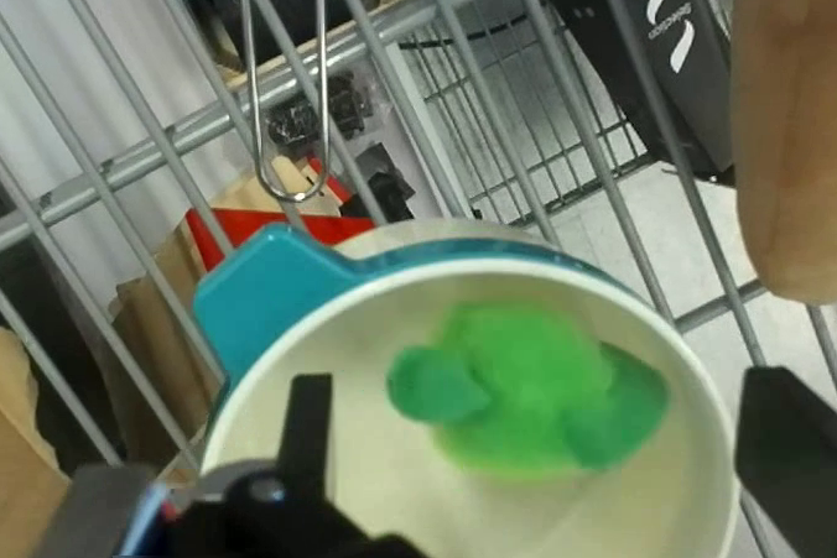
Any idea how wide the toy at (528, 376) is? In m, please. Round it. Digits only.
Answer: 0.05
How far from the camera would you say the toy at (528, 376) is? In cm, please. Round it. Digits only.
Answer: 21
